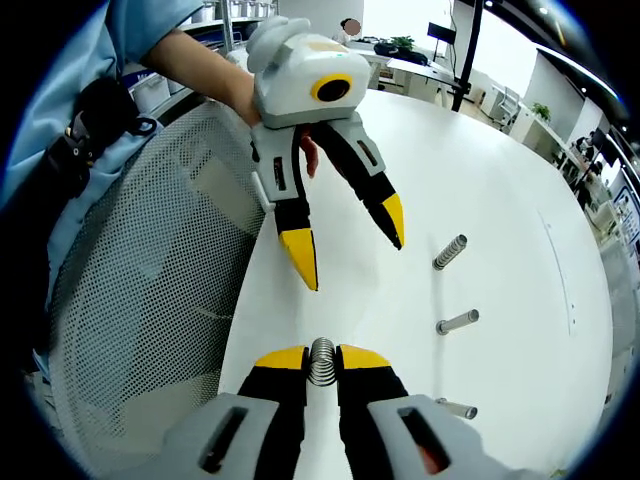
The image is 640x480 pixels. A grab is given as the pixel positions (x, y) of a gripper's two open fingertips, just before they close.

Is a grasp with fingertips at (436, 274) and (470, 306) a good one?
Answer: No

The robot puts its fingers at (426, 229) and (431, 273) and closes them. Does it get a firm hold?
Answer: No

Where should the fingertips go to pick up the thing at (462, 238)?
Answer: [[436, 252], [460, 255]]

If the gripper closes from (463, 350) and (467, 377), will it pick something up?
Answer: No

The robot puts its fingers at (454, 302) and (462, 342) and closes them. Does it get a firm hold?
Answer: Yes

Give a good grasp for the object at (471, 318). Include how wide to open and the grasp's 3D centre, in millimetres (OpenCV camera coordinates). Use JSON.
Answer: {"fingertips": [[454, 308], [459, 337]], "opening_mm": 29, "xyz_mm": [129, 73, 166]}

